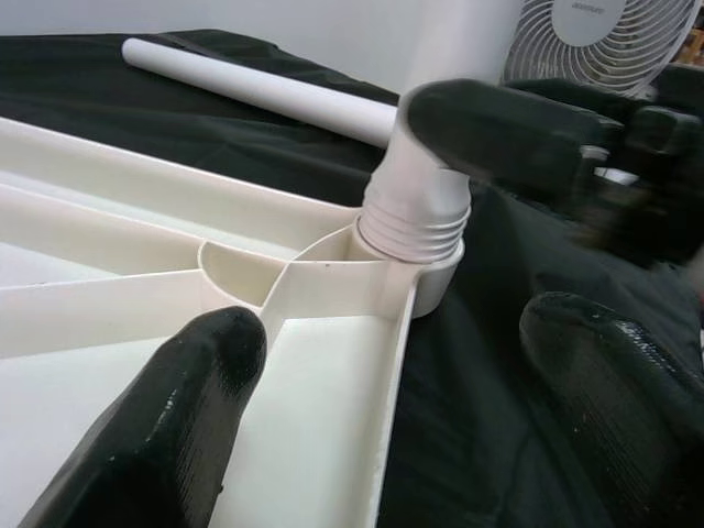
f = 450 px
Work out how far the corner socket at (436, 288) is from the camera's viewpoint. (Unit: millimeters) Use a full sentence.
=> The corner socket at (436, 288) has a depth from the camera of 217 mm.
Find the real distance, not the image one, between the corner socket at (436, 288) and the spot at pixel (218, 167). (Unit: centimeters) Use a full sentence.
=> A straight line from the corner socket at (436, 288) to the spot at pixel (218, 167) would be 17.0 cm long.
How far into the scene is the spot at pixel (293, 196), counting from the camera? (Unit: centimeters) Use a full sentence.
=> The camera is separated from the spot at pixel (293, 196) by 22.5 cm.
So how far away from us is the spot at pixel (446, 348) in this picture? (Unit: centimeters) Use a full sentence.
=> The camera sees the spot at pixel (446, 348) at a depth of 21.9 cm.
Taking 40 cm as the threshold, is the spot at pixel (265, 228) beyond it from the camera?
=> No.
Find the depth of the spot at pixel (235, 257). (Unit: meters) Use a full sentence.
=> Looking through the camera, the spot at pixel (235, 257) is about 0.190 m away.
